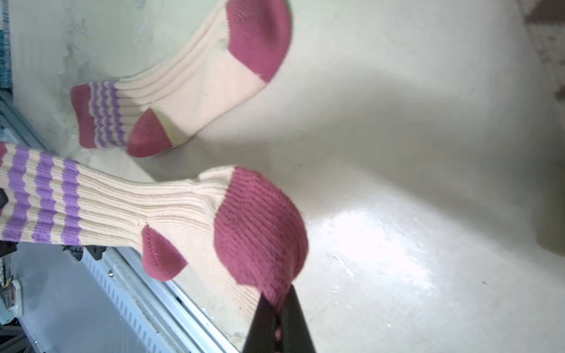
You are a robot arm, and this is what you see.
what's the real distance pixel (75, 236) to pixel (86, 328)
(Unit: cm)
34.2 cm

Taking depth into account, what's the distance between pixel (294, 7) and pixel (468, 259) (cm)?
17.3 cm

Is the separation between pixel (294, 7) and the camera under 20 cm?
yes

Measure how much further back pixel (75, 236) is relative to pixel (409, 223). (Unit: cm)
6.0 cm

